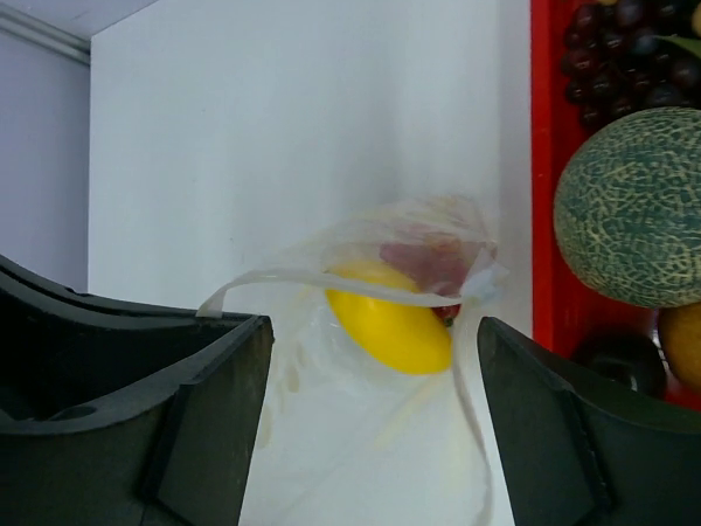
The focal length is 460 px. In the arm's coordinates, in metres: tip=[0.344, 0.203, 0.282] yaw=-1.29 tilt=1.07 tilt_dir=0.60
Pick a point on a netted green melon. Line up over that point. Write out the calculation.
Netted green melon: at (654, 206)
Going straight down, the gripper lands at: (536, 321)
Offset right in the image ≈ 0.087 m
Offset up in the image ≈ 0.058 m
Image right, in the arm's axes = (cos(yaw), sin(yaw)) = (cos(-1.29), sin(-1.29)) = (0.277, -0.961)
Image up, in the arm's axes = (-sin(yaw), cos(yaw)) = (0.961, 0.277)
Move = offset right × image right + offset up × image up = 0.087 × (0.277, -0.961) + 0.058 × (0.961, 0.277) = (0.080, -0.068) m
Goal = tip + move = (0.344, 0.203) + (0.080, -0.068) = (0.424, 0.135) m
Length of the move = √(0.080² + (-0.068)²) = 0.105 m
Lined up already (within 0.02 m)? 0.105 ≥ 0.02, so no
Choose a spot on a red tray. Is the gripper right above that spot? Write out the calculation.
Red tray: at (540, 159)
Going straight down, the gripper lands at: (536, 321)
Offset right in the image ≈ 0.023 m
Offset up in the image ≈ 0.109 m
Image right, in the arm's axes = (cos(yaw), sin(yaw)) = (cos(-1.29), sin(-1.29)) = (0.277, -0.961)
Image up, in the arm's axes = (-sin(yaw), cos(yaw)) = (0.961, 0.277)
Move = offset right × image right + offset up × image up = 0.023 × (0.277, -0.961) + 0.109 × (0.961, 0.277) = (0.111, 0.008) m
Goal = tip + move = (0.344, 0.203) + (0.111, 0.008) = (0.455, 0.211) m
Length of the move = √(0.111² + 0.008²) = 0.111 m
Lined up (within 0.02 m)? 0.111 ≥ 0.02, so no
